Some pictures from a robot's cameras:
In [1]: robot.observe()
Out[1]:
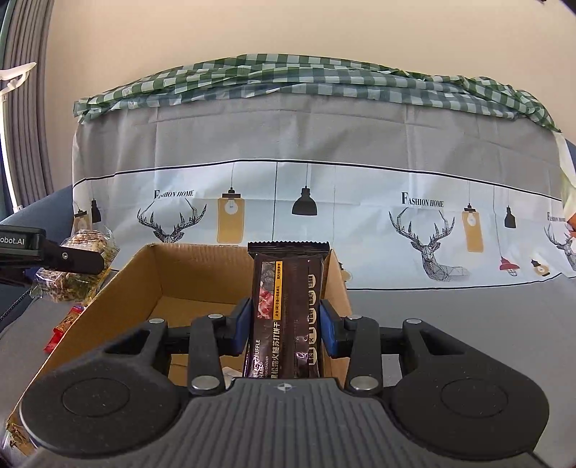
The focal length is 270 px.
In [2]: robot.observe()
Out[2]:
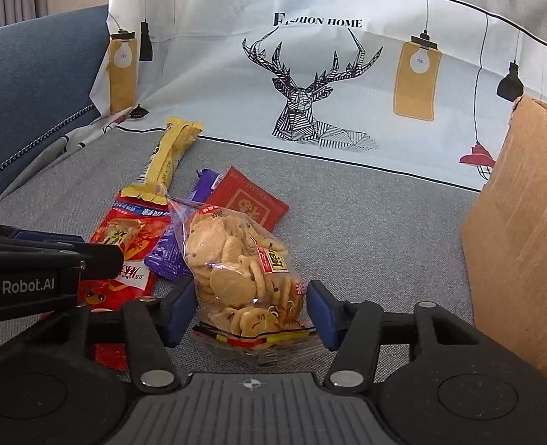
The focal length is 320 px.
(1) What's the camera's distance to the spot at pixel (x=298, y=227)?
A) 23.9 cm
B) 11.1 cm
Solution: A
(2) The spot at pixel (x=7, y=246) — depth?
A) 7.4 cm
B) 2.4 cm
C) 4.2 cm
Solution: A
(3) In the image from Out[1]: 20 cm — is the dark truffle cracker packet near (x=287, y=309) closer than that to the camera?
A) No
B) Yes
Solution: B
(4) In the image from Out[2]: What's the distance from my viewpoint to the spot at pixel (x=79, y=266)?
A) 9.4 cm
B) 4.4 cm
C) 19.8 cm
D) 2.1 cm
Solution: A
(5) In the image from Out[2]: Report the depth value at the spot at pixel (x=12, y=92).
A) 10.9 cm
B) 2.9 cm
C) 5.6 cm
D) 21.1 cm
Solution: D
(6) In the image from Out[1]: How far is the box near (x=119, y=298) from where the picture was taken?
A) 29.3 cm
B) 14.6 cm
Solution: A
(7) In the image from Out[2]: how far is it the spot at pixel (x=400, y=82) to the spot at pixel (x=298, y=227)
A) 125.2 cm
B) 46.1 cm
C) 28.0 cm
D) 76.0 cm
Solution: C
